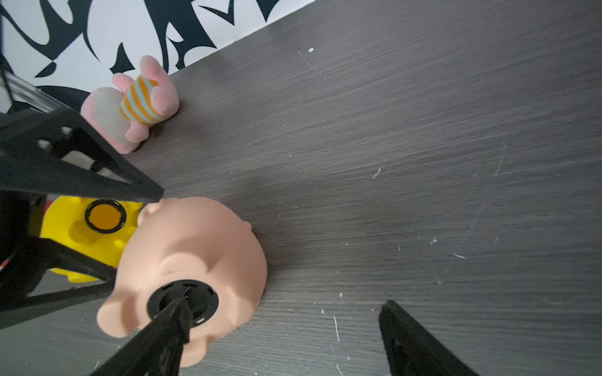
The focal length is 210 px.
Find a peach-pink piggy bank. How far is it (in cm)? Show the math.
Location: (193, 252)
Opposite edges: (124, 251), (255, 308)
Size in pixels = √((255 − 124)² + (308 − 251)²) = 143 px
Actual size ≈ 10.1 cm
Depth = focal length × actual size / size in pixels = 210 × 10.1 / 143 = 14.8 cm
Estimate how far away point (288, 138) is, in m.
0.274
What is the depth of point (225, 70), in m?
0.397
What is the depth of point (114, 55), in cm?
49.1
